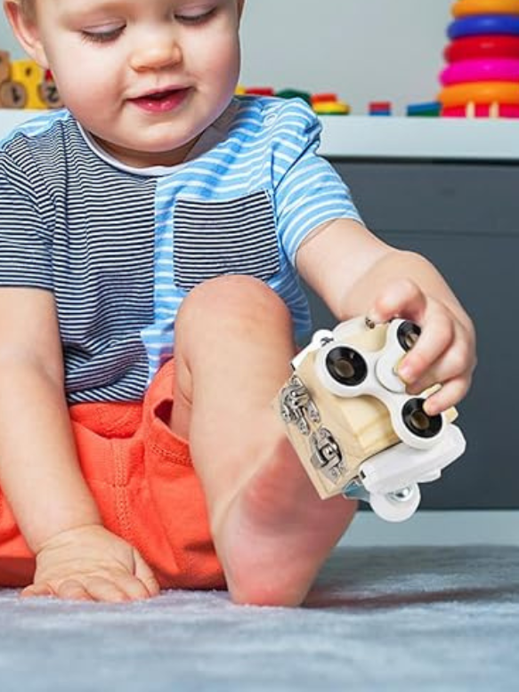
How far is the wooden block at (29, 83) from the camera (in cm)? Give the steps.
Edges: (28, 58), (28, 108)
Real size: about 4.0 cm
Size in pixels = 108 - 58 = 50 px
Focal length: about 2480 px
Depth = focal length * real size / size in pixels = 2480 * 4.0 / 50 = 198.4 cm
